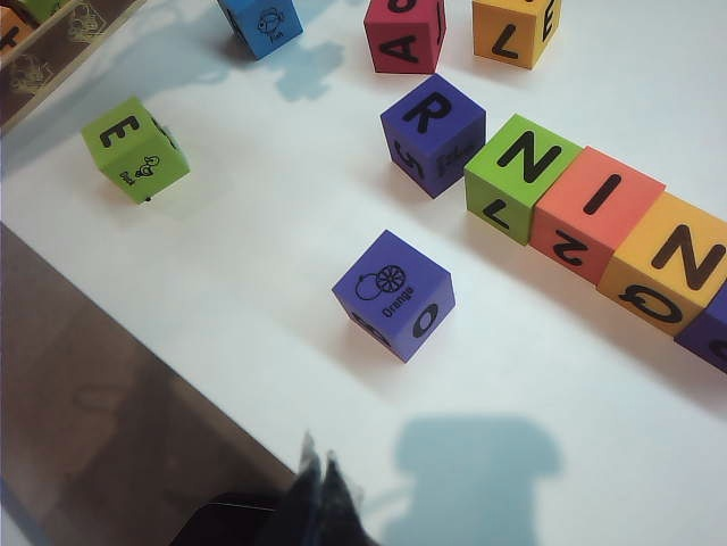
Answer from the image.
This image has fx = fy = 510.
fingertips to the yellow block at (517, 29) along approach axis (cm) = 36.3
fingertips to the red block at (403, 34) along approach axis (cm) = 37.6
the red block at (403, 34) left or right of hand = right
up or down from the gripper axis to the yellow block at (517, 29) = up
